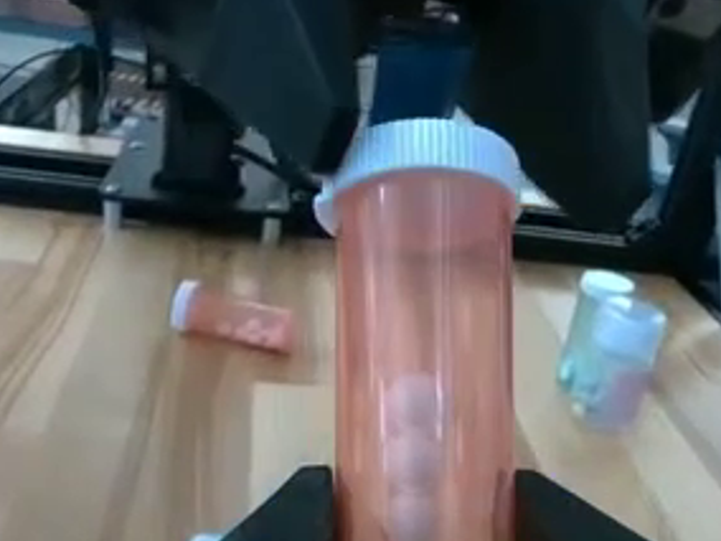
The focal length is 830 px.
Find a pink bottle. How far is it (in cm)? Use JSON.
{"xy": [417, 204], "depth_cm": 10.7}
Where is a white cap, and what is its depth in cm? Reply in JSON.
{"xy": [633, 323], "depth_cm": 38.5}
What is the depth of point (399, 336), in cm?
10.3
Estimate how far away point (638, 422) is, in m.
0.422
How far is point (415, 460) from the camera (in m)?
0.097
